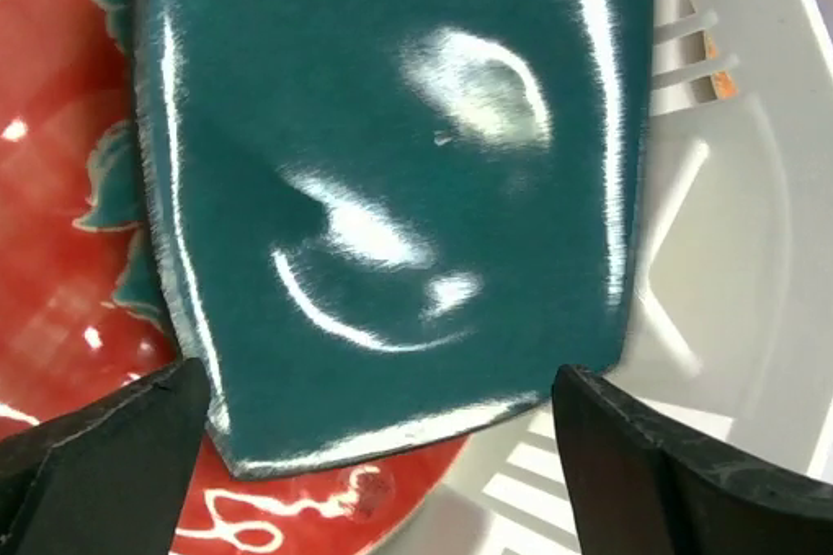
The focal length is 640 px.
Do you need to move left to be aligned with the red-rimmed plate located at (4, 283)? yes
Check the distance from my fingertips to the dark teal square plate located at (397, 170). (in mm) 91 millimeters
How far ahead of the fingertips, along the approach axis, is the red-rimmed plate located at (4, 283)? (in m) 0.034 meters
